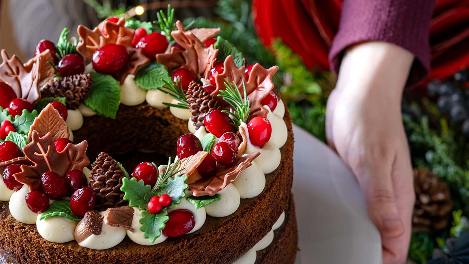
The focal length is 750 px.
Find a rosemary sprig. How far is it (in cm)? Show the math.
Position in the image: (236, 102)
Edges: (227, 78), (242, 121)
Apparent span = sqrt((242 - 227)^2 + (121 - 78)^2) = 46 px
True span ≈ 2.9 cm
Depth = focal length * true span / apparent span = 750 * 2.9 / 46 = 47.3 cm
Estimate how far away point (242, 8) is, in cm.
78.4
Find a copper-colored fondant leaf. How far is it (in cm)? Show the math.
Position in the image: (49, 124)
Edges: (33, 121), (68, 128)
Apparent span = sqrt((68 - 33)^2 + (128 - 121)^2) = 36 px
True span ≈ 2.2 cm
Depth = focal length * true span / apparent span = 750 * 2.2 / 36 = 45.8 cm
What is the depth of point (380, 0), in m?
0.611
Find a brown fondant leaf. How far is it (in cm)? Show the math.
Position in the image: (50, 160)
Edges: (13, 175), (85, 149)
Apparent span = sqrt((85 - 13)^2 + (175 - 149)^2) = 77 px
True span ≈ 4.5 cm
Depth = focal length * true span / apparent span = 750 * 4.5 / 77 = 43.8 cm
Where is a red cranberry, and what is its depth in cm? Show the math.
Position in the image: (110, 58)
Edges: (93, 65), (127, 52)
Apparent span = sqrt((127 - 93)^2 + (65 - 52)^2) = 36 px
True span ≈ 2.5 cm
Depth = focal length * true span / apparent span = 750 * 2.5 / 36 = 52.1 cm
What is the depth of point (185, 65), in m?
0.517
